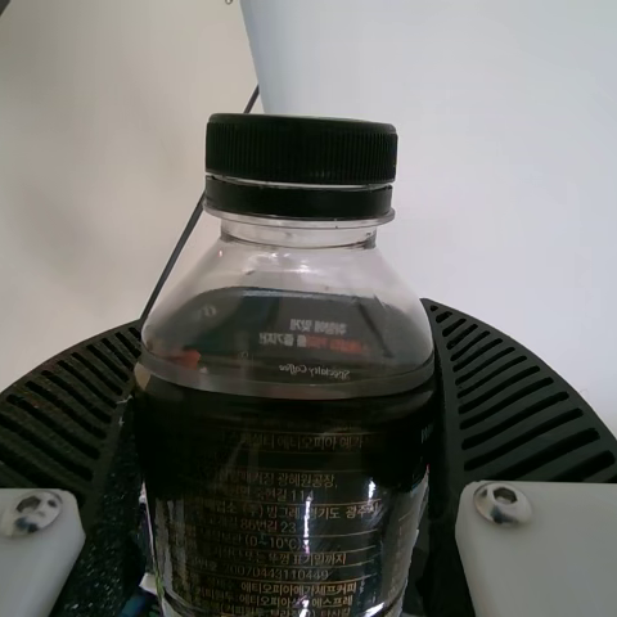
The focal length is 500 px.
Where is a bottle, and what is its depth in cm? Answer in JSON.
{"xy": [284, 414], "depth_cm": 8.4}
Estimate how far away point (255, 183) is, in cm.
9.1
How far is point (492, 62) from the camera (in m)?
0.56
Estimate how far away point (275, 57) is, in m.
0.65
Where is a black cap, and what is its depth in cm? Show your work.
Pixel: (318, 153)
Endpoints: (297, 218), (303, 117)
Size in pixels = √((303 - 297)² + (218 - 117)²) = 101 px
Physical size ≈ 1.7 cm
Depth = focal length × physical size / size in pixels = 500 × 1.7 / 101 = 8.4 cm
